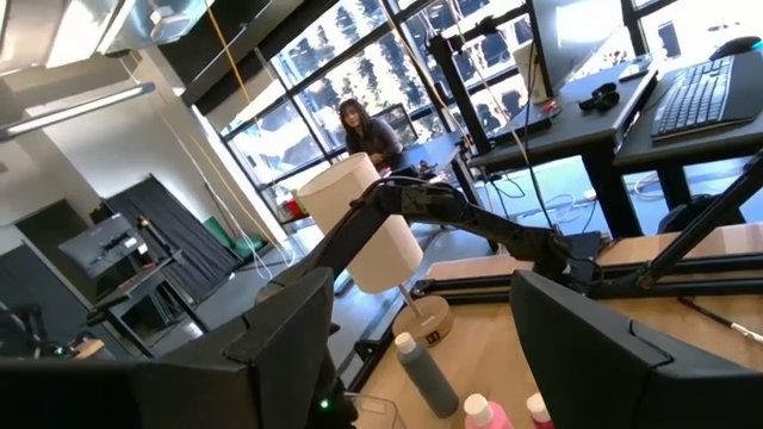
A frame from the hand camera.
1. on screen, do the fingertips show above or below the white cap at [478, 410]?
above
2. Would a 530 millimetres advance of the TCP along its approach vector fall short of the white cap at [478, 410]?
no
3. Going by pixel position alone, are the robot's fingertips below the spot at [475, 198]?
yes
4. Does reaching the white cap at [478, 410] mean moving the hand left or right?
right
